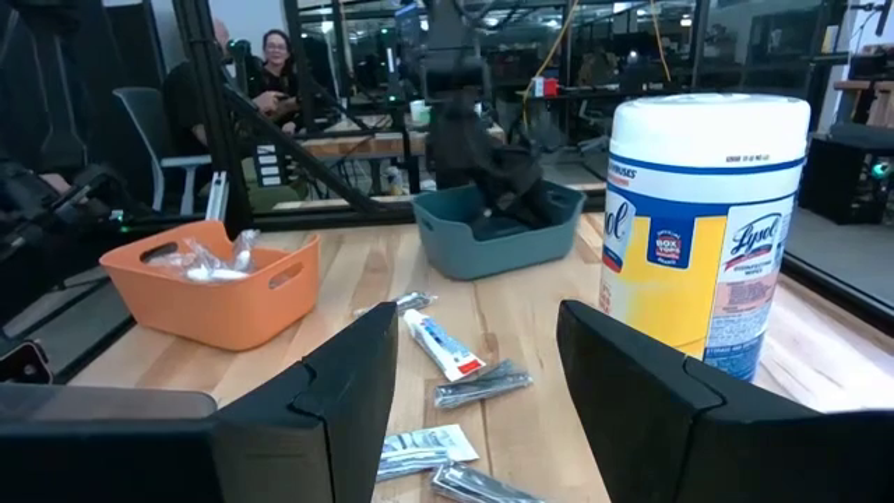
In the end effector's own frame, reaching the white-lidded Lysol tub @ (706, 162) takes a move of 0.125 m right, 0.018 m up and 0.140 m forward.
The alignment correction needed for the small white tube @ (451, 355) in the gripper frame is 0.005 m left and 0.162 m down.
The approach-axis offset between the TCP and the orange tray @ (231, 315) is 0.261 m.
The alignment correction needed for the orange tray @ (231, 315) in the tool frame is 0.202 m left and 0.137 m down.
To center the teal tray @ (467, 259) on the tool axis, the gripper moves 0.015 m right and 0.134 m down.
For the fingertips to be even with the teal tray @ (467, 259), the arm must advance 0.392 m.
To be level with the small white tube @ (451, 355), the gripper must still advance 0.237 m.
